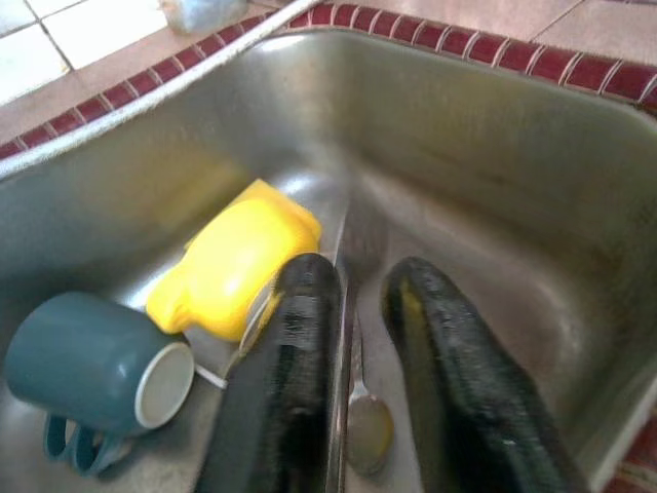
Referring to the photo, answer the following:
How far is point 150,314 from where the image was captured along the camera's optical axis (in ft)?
0.856

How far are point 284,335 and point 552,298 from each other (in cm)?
27.4

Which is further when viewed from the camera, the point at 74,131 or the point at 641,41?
the point at 74,131

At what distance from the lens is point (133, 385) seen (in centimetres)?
25.1

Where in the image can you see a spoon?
(364, 432)

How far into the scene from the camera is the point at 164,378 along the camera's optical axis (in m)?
0.269

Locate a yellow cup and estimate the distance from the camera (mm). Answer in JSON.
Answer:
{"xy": [231, 262], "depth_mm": 255}

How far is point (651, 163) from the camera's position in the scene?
0.632 ft

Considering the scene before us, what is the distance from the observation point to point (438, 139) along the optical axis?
0.966 ft

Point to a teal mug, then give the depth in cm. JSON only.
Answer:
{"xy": [87, 364], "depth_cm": 25.4}

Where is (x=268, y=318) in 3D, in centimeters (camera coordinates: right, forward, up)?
(-1.1, 7.4, -1.3)

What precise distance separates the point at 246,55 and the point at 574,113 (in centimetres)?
22.3

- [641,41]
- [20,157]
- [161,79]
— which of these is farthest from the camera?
[161,79]

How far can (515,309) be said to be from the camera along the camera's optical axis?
29.3cm

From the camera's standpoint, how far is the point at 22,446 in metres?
0.281

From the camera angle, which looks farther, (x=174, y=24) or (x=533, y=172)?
(x=174, y=24)

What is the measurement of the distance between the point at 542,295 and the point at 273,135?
24.9 centimetres

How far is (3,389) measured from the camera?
0.283 m

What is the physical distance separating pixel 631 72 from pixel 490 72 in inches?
2.70

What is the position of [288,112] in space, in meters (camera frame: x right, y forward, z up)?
(-0.036, 0.350, 0.115)
